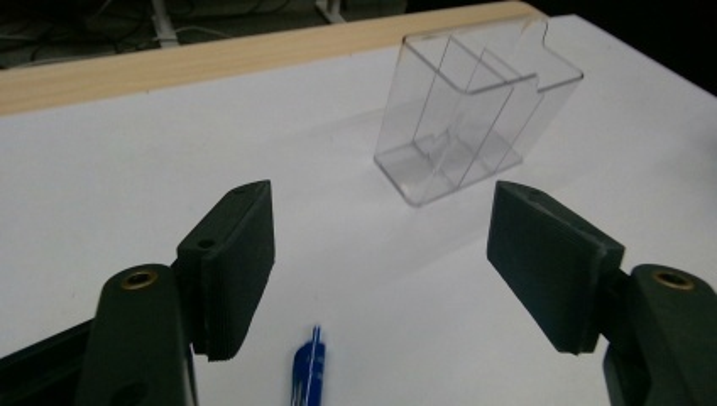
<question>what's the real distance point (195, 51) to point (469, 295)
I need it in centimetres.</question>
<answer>approx. 36.4 centimetres</answer>
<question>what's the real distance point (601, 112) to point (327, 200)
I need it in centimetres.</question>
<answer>approx. 32.6 centimetres</answer>
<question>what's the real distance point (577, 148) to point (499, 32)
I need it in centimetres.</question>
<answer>approx. 15.2 centimetres</answer>
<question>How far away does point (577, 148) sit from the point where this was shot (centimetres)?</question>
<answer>approx. 34.9 centimetres</answer>
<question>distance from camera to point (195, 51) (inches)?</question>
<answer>approx. 15.3 inches</answer>
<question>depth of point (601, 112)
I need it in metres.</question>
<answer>approx. 0.394 metres</answer>
